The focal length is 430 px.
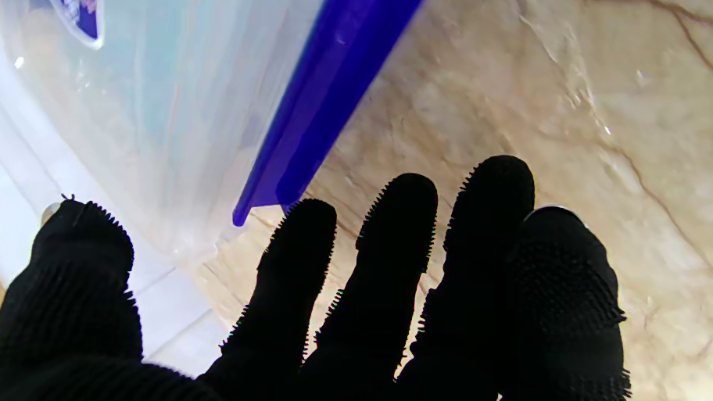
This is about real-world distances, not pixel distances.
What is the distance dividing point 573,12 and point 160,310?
14.09 inches

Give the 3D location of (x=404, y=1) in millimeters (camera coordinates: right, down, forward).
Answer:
(15, -64, 140)

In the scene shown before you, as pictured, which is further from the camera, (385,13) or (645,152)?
(385,13)

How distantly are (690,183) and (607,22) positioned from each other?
0.05m

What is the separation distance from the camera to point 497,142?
14.6cm

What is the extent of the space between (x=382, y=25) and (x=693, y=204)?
10.2cm

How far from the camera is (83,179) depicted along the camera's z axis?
0.36 meters

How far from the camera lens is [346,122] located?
0.18 m

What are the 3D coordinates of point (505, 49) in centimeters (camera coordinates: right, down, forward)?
(4.3, -4.4, 13.2)

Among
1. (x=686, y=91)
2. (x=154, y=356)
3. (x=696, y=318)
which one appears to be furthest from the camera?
(x=154, y=356)

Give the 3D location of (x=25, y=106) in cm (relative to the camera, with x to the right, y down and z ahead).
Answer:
(-30.4, -8.7, 36.0)

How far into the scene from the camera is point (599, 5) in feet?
0.38

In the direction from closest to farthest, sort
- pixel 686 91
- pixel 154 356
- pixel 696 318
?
pixel 686 91 < pixel 696 318 < pixel 154 356

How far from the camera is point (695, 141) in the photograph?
0.12m

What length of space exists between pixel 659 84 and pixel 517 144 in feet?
0.12

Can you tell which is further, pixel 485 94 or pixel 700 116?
pixel 485 94

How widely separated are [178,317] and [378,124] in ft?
0.93

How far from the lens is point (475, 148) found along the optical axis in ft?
0.50

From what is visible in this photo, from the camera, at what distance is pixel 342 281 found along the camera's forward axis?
0.23m

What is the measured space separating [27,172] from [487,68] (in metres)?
0.39

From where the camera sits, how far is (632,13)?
0.366 feet

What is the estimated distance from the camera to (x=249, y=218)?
26.1 centimetres
